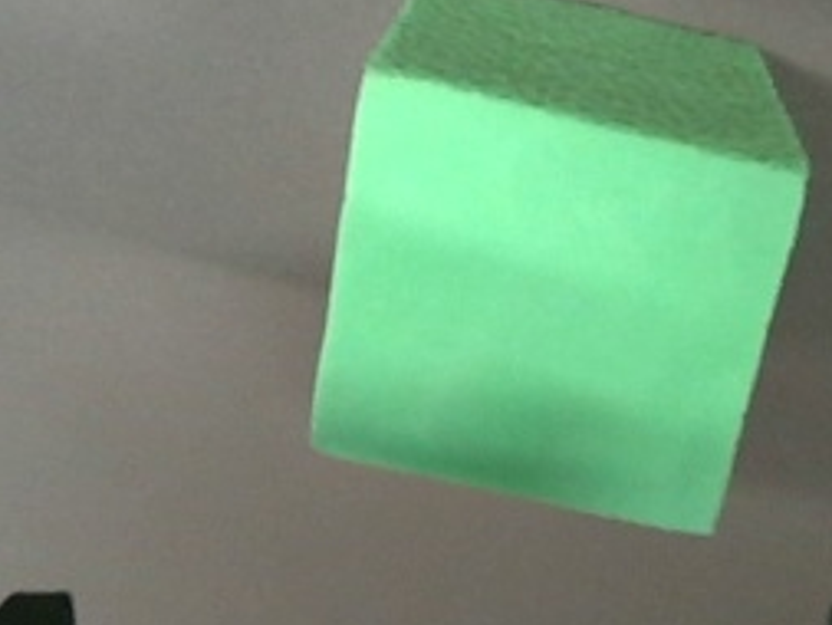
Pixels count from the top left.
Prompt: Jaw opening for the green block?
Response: ~60 millimeters

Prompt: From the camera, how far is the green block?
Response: ~173 millimeters

